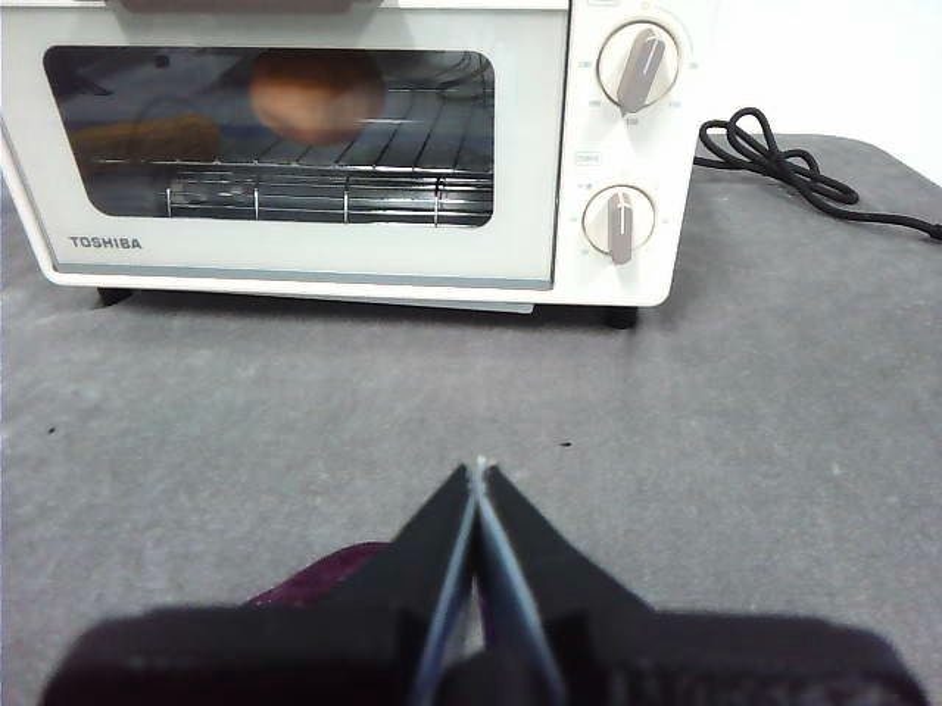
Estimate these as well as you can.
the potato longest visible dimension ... 6.5 cm.
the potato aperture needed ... 4.4 cm.
